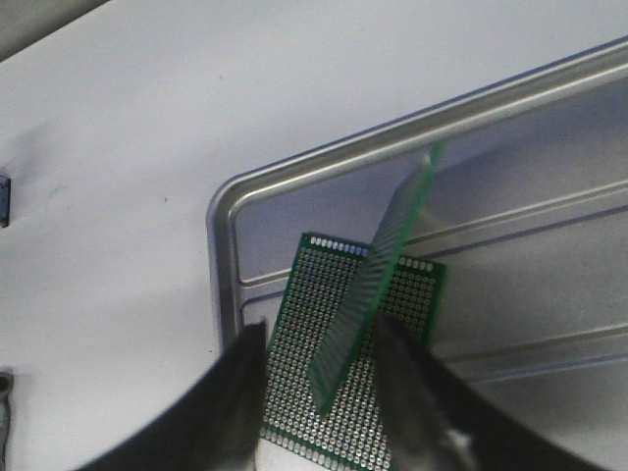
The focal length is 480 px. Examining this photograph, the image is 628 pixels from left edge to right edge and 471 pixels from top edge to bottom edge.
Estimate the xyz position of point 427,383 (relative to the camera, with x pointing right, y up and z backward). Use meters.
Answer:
(0.020, -0.027, -0.084)

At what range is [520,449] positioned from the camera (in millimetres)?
64

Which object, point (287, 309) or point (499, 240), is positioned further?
point (287, 309)

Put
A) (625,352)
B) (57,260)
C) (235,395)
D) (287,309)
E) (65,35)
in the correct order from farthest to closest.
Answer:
(65,35), (57,260), (287,309), (625,352), (235,395)

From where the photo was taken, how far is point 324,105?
22.1 centimetres

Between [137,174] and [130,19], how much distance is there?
4.21 inches

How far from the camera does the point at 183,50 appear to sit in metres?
0.269

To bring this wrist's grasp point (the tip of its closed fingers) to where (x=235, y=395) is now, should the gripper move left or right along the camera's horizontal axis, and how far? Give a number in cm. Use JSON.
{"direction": "left", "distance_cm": 1.7}

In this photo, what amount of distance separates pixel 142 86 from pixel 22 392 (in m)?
0.172

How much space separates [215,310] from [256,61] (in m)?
0.125

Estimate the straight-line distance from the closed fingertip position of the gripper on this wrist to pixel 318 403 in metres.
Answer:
0.031

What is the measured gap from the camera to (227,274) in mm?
211

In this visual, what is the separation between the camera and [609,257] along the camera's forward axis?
0.157 meters

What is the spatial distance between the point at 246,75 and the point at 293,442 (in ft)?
0.562

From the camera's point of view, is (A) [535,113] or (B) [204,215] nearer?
(A) [535,113]

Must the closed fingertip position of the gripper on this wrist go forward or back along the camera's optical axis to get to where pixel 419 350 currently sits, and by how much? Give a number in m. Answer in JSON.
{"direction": "back", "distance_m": 0.021}

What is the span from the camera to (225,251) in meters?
0.215

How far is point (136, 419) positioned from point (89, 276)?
78 mm

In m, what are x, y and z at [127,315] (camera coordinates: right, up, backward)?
(-0.088, -0.044, -0.233)

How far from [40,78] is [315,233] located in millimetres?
232

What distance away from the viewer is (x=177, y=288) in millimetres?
226

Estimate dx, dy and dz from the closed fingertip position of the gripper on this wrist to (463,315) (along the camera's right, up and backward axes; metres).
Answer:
(0.050, 0.000, -0.053)

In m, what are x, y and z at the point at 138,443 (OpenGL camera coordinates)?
(-0.024, -0.031, -0.069)

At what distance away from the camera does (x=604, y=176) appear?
0.540 ft

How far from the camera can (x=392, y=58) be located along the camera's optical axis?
0.213 m

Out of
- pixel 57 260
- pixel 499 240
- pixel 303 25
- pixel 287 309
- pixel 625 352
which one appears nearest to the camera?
pixel 625 352

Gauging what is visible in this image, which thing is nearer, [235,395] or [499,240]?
[235,395]
